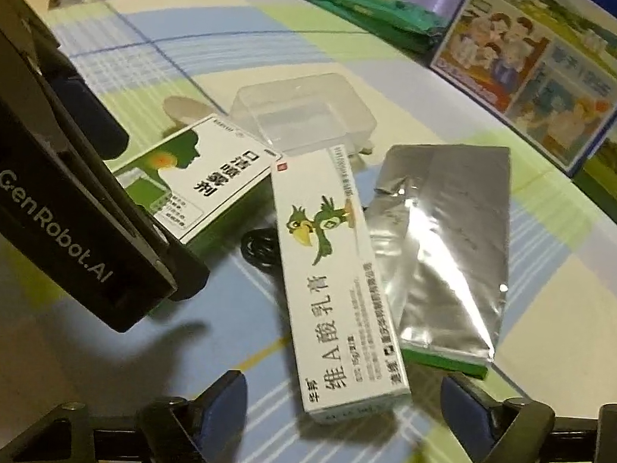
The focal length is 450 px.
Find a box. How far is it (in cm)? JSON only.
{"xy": [350, 365], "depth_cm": 16.1}
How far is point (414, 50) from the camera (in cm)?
51.7
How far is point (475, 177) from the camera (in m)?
0.251
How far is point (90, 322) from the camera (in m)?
0.163
